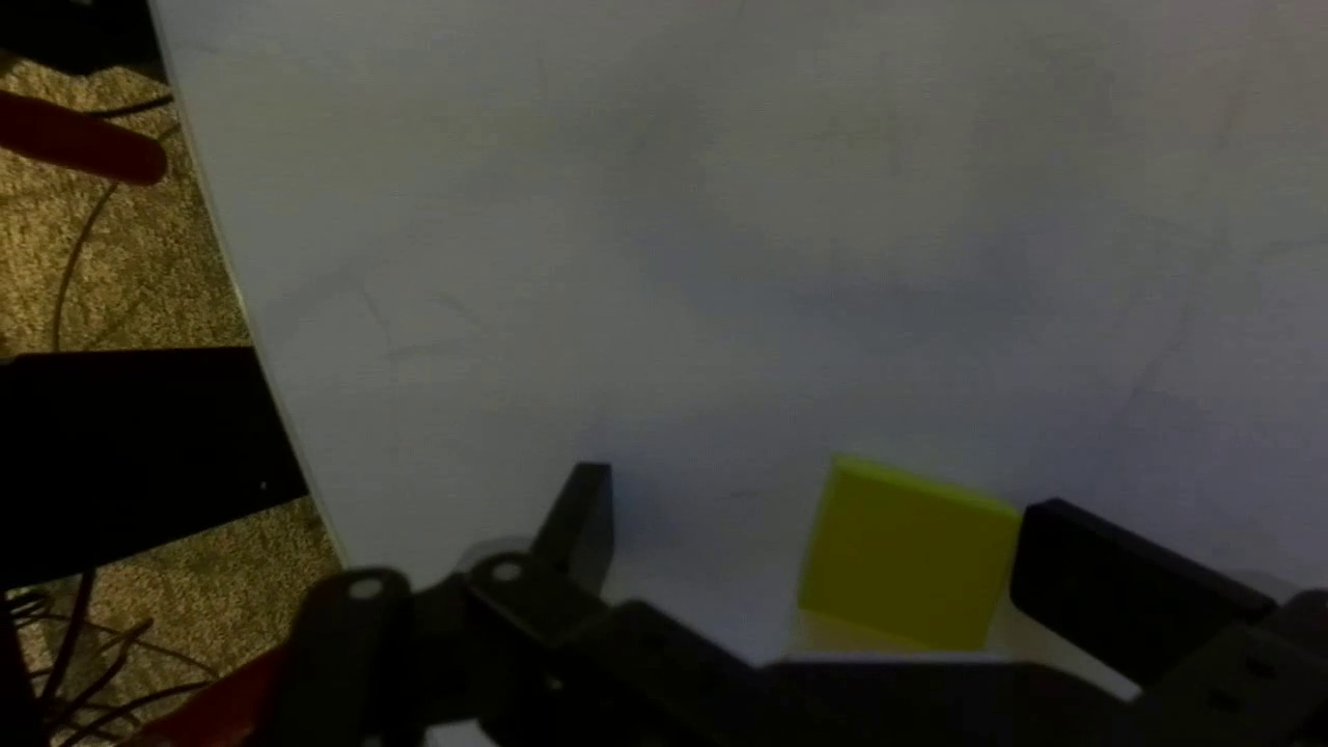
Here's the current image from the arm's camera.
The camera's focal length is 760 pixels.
the square yellow block grasp width ... 3.5 cm
